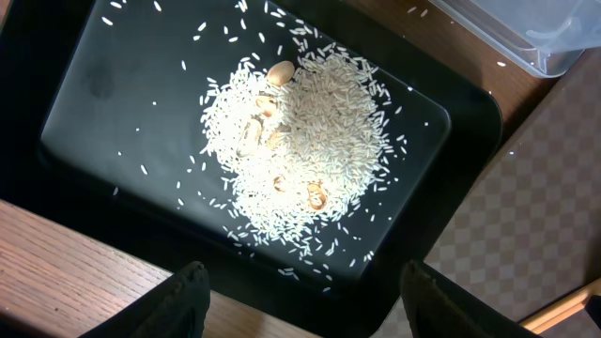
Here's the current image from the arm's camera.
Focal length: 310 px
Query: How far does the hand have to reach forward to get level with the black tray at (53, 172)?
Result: 11.1 cm forward.
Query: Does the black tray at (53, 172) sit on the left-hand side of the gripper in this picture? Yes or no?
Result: yes
